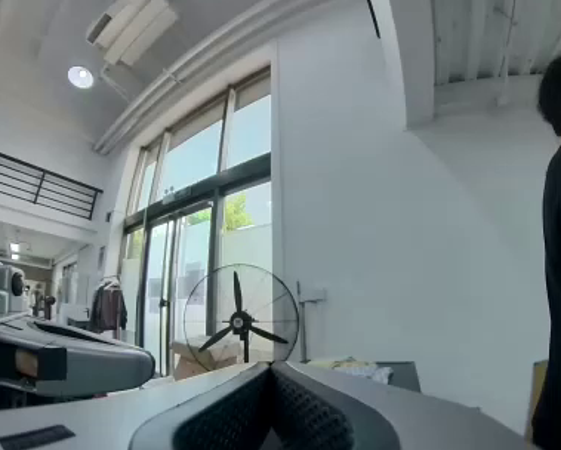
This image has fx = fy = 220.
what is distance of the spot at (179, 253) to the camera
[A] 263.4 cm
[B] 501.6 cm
A
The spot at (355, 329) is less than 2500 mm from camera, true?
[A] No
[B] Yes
B
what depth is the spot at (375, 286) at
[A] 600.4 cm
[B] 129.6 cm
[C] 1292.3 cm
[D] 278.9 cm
B
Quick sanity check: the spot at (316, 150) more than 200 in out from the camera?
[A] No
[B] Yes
A
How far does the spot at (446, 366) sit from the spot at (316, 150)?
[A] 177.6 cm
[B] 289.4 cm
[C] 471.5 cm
A
